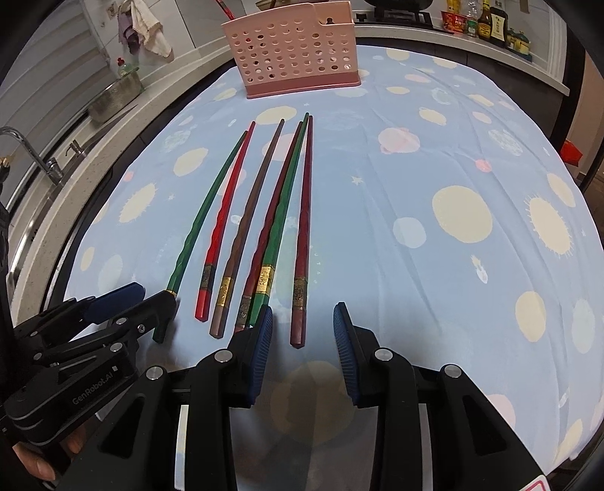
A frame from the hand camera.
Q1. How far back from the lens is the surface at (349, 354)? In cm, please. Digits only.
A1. 8.7

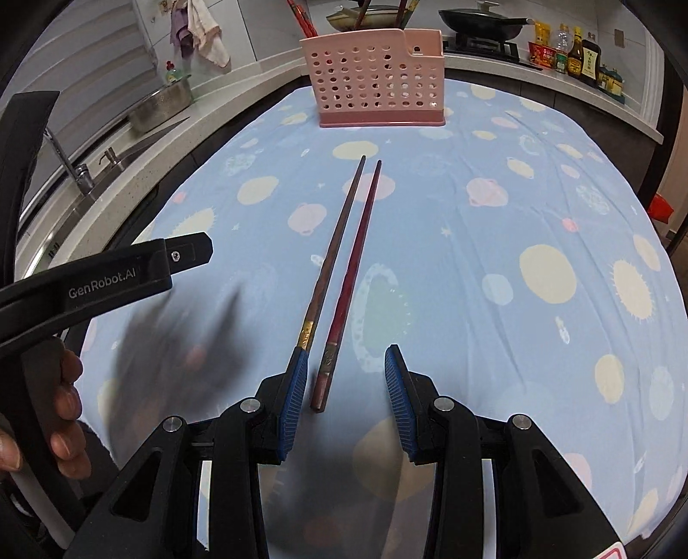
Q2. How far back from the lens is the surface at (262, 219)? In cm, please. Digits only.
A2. 23.3

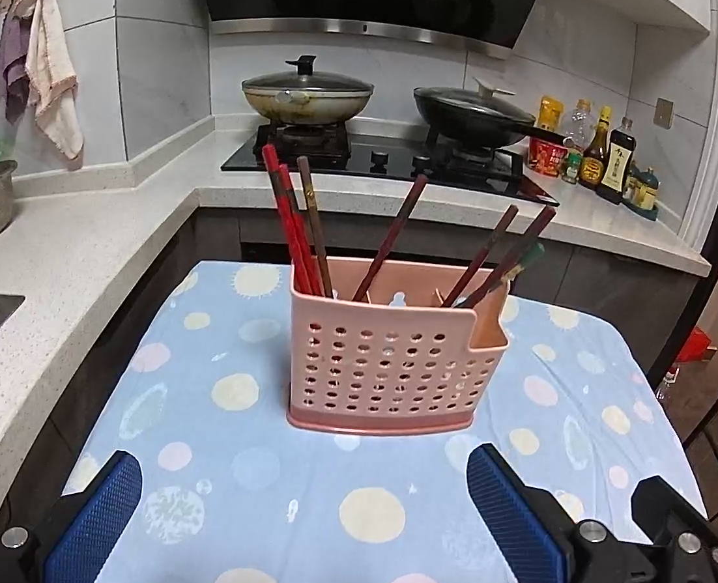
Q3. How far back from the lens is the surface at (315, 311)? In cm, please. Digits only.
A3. 27.9

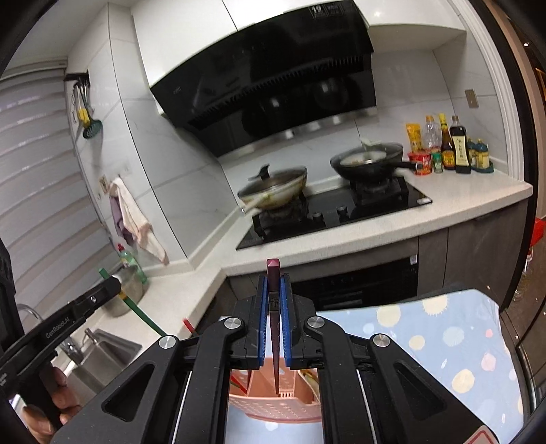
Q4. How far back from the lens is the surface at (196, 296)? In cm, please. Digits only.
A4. 60.6

